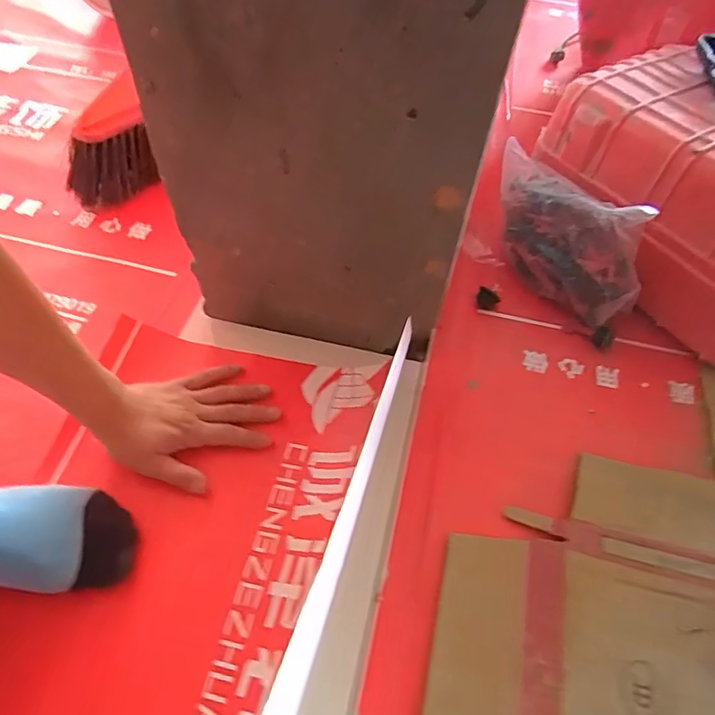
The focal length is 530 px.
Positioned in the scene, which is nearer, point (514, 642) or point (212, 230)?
point (514, 642)

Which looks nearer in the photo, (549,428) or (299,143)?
(299,143)

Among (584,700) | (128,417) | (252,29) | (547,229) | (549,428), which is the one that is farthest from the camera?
(547,229)

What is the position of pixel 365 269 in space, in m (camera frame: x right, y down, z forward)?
(0.008, -0.086, 0.513)

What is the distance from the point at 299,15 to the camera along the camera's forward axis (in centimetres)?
33.9

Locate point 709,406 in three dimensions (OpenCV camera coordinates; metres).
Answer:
(0.386, 0.054, 0.576)

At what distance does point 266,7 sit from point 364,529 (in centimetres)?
42.2

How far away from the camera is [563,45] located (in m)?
0.977

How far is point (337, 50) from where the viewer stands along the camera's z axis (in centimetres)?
35.3

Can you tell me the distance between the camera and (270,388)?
0.573 m

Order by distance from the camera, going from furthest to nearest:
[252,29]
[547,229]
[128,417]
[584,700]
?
[547,229] > [128,417] > [584,700] > [252,29]

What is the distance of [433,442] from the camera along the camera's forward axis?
0.551 meters

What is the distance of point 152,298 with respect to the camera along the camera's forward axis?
731 millimetres

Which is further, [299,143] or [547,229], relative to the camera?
[547,229]

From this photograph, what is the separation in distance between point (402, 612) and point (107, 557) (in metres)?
0.256

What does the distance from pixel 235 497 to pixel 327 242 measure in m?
0.263

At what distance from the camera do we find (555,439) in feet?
1.795

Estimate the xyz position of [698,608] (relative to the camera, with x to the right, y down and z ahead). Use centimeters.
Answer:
(29.4, 21.6, 45.3)

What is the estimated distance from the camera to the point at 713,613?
45.0cm

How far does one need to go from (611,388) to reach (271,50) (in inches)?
18.90

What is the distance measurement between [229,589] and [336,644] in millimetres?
105

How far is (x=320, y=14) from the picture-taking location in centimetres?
33.6

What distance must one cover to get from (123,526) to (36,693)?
5.39 inches
